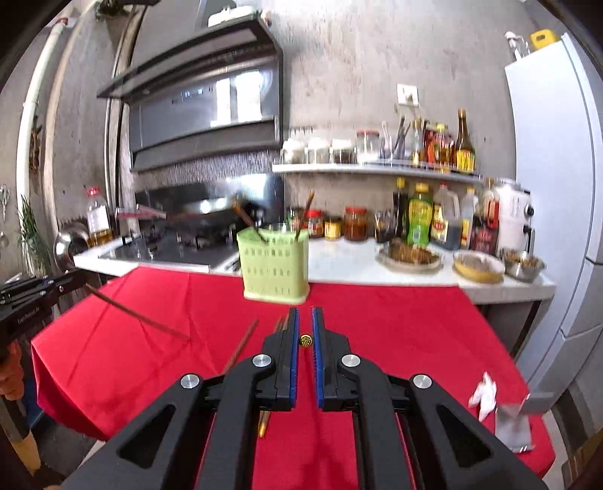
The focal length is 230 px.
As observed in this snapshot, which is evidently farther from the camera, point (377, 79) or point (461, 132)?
point (377, 79)

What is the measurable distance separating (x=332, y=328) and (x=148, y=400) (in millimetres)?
325

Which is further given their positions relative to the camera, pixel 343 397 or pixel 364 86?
pixel 364 86

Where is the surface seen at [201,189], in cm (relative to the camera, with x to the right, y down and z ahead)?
(-49.1, -32.8, 100.4)

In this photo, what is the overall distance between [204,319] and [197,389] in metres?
0.401

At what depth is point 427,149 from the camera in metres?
0.715

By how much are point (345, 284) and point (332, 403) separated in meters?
0.491

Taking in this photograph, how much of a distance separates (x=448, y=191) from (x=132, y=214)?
3.739ft

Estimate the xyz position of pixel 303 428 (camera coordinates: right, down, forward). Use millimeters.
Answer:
(0, 195, 214)

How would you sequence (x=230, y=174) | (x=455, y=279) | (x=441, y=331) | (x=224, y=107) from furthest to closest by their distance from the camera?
(x=230, y=174) → (x=224, y=107) → (x=455, y=279) → (x=441, y=331)

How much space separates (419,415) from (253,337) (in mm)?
355

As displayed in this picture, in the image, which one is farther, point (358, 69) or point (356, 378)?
point (358, 69)

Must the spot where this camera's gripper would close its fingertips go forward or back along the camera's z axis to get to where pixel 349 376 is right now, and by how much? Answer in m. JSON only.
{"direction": "back", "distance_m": 0.057}

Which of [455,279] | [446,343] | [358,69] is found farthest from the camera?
[358,69]

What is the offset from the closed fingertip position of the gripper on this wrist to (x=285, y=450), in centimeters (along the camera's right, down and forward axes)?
(-2.2, 17.0, 5.7)

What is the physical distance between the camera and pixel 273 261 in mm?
456

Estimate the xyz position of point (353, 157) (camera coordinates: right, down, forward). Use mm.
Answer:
(178, -360, 770)

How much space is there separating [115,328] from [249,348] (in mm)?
314

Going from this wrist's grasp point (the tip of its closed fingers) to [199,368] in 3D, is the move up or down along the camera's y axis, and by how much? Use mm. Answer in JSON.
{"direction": "down", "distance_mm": 130}

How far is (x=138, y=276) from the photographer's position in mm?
589

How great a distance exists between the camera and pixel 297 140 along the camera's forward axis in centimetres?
86.3

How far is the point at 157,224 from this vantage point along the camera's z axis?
1.084 metres

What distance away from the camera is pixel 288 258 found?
1.467 ft

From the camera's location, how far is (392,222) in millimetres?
844

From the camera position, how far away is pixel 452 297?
1.484 ft

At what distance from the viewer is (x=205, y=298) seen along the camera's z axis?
491 millimetres

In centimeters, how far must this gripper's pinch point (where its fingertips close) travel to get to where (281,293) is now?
35.7
